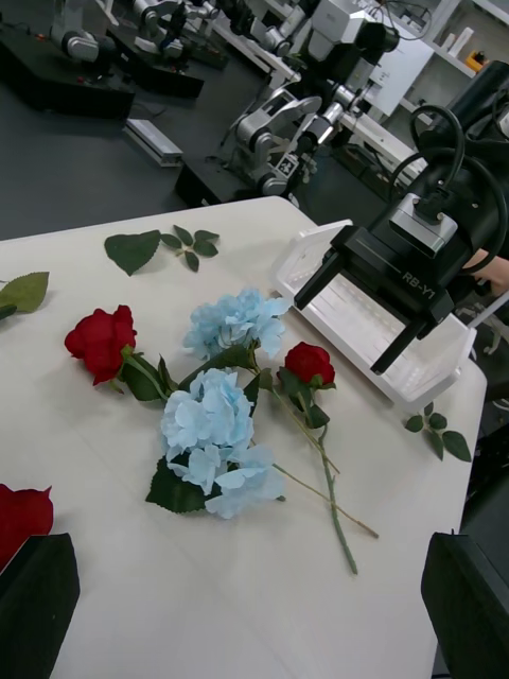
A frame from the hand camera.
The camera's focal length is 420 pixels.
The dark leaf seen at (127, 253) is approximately 0.068 m in width.
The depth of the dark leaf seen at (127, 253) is 0.633 m.
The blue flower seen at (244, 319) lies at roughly 0.495 m from the camera.
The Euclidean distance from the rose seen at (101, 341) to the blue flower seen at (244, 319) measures 0.162 m.
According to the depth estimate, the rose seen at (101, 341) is 0.442 m from the camera.
